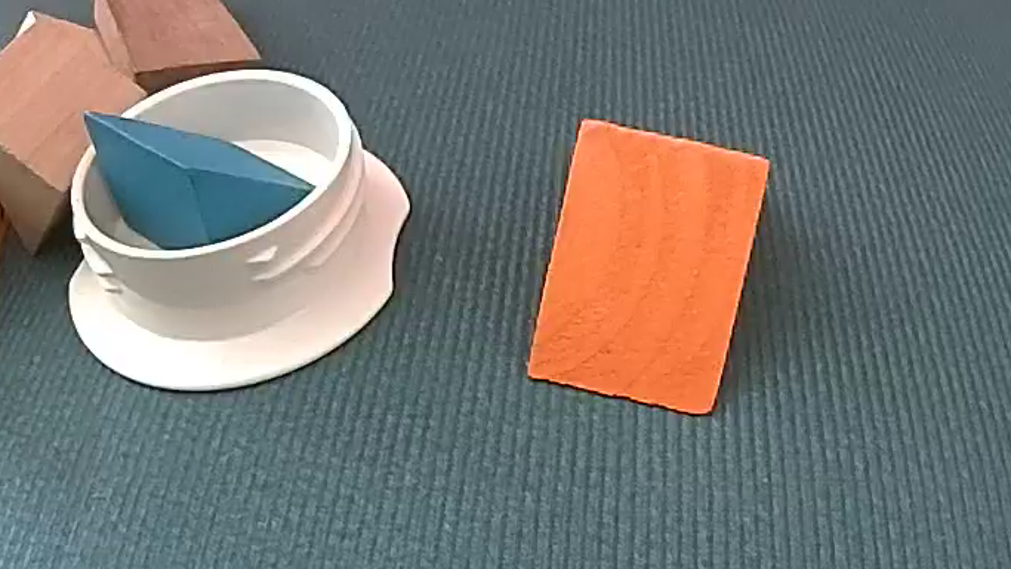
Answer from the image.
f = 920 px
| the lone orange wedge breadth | 0.03 metres |
